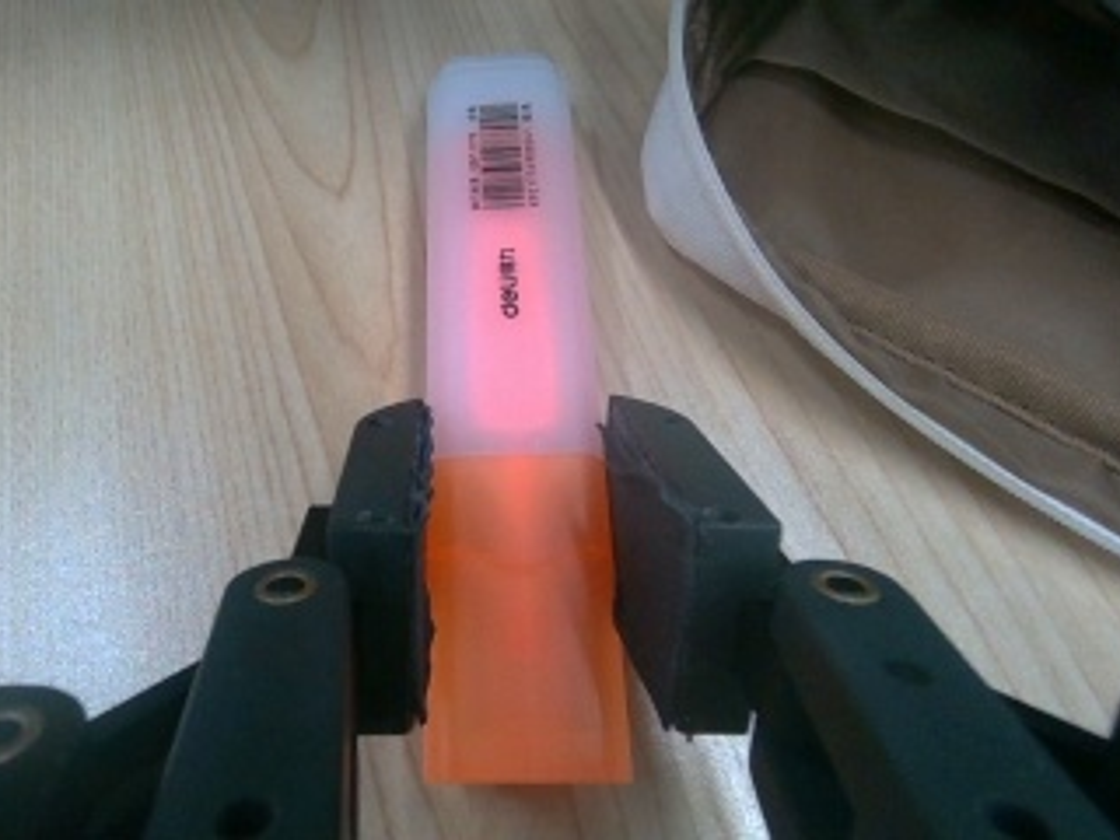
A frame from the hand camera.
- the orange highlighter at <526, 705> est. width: 1.9 cm
